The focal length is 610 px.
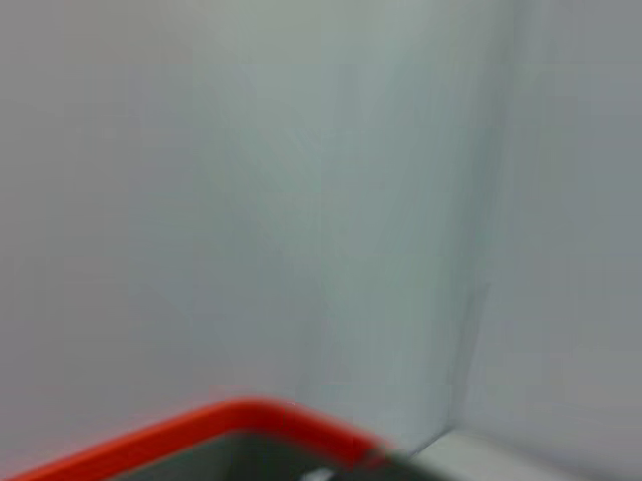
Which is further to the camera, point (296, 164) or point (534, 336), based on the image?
point (534, 336)

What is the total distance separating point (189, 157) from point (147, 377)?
0.164 meters

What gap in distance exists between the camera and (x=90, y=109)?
372 mm

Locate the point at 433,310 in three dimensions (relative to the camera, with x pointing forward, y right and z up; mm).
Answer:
(839, 163, -91)

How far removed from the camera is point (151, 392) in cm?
45.8

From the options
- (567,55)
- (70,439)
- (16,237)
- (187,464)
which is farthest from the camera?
(567,55)

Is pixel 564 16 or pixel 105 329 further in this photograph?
pixel 564 16

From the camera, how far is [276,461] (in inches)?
19.50

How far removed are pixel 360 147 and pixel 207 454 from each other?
32.1cm

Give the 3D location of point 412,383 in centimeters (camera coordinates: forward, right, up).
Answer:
(82.7, 13.2, -18.8)

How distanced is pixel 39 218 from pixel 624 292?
704 mm

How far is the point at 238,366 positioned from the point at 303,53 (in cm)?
27.2

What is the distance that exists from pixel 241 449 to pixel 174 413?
67 millimetres

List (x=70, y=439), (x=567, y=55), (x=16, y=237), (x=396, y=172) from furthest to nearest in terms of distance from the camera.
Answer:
1. (x=567, y=55)
2. (x=396, y=172)
3. (x=70, y=439)
4. (x=16, y=237)

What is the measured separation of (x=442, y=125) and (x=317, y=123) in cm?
25.7

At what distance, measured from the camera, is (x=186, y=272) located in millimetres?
461

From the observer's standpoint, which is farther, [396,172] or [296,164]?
[396,172]

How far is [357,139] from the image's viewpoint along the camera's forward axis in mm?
607

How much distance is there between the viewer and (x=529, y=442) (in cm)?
86.5

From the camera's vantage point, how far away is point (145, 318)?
1.442 ft

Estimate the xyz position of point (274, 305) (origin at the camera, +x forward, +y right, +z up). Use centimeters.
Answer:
(55.6, -3.7, -5.6)

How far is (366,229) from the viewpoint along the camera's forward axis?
25.96 inches

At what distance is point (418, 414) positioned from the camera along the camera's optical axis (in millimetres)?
861
